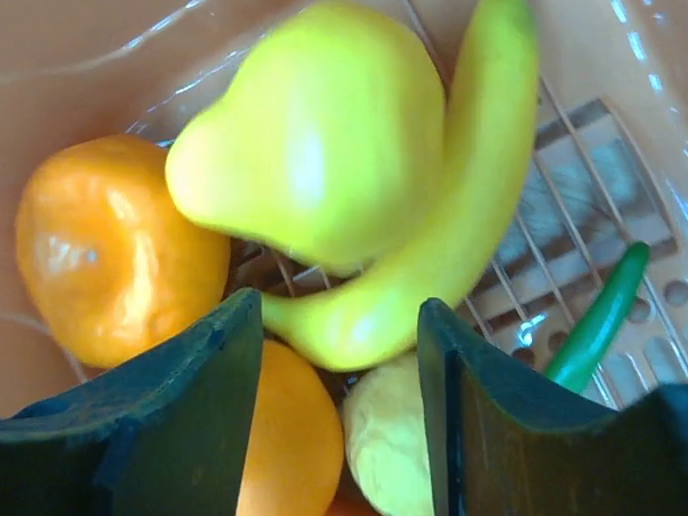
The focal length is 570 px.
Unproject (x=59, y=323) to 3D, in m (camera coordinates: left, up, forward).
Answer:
(0.099, -0.023, 0.203)

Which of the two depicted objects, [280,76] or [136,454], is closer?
[136,454]

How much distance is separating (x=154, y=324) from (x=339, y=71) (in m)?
0.107

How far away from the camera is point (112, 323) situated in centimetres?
19.6

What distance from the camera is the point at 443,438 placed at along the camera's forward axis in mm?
96

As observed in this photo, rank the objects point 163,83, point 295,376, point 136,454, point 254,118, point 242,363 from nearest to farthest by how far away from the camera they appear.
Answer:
1. point 136,454
2. point 242,363
3. point 254,118
4. point 295,376
5. point 163,83

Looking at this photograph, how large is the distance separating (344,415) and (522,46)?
5.47 inches

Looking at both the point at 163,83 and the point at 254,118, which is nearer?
the point at 254,118

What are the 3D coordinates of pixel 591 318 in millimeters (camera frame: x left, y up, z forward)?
(-93, -23, 214)

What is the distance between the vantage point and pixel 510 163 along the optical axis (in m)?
0.185

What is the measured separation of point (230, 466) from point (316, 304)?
3.67 inches

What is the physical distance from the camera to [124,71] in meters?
0.207

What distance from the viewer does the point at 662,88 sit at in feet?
0.653

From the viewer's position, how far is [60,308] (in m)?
0.202

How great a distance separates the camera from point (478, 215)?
0.604ft

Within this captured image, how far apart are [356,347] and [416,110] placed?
0.084 metres

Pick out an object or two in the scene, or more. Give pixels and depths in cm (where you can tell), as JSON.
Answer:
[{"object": "yellow banana", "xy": [443, 200]}, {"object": "yellow pear", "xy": [323, 132], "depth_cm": 14.2}, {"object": "orange", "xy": [115, 252], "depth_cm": 19.3}]

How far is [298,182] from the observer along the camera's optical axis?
14.6 cm
